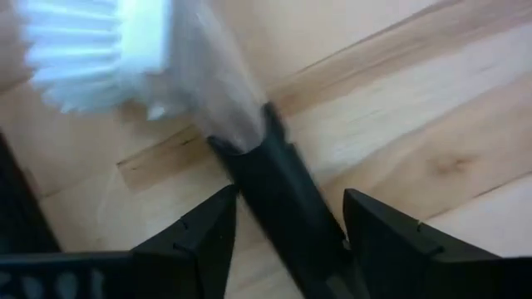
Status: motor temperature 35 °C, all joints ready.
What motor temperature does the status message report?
35 °C
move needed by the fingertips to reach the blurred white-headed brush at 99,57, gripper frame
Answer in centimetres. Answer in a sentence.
Move 6.4 centimeters to the left, 5.4 centimeters up and 0.7 centimeters back.
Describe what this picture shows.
A blurry close-up shows a brush with white bristles and a black handle section near dark gripper fingers, above a light wood surface.
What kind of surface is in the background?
It is a light brown wooden surface.
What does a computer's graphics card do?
It produces the images that are shown on the screen.
